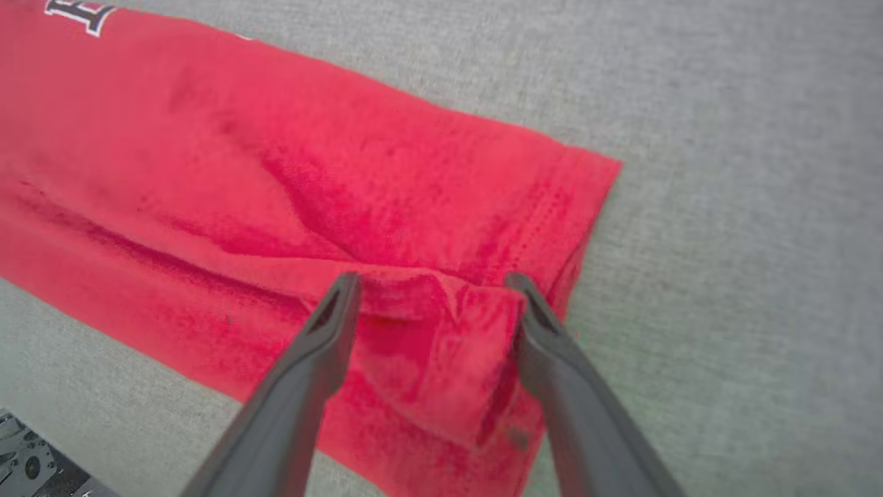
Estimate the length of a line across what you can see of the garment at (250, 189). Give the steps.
Physical span ≈ 13.8 cm
Edge pixels: (188, 377), (295, 53)
Apparent span = √((295 − 188)² + (377 − 53)²) = 341 px
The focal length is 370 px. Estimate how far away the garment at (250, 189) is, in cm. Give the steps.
Depth = focal length × physical span ÷ apparent span = 370 × 13.8 ÷ 341 = 15.0 cm
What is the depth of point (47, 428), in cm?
17.6
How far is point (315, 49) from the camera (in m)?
0.156
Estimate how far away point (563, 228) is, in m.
0.119
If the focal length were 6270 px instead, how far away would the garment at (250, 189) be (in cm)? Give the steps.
Depth = focal length × physical span ÷ apparent span = 6270 × 13.8 ÷ 341 = 253.7 cm
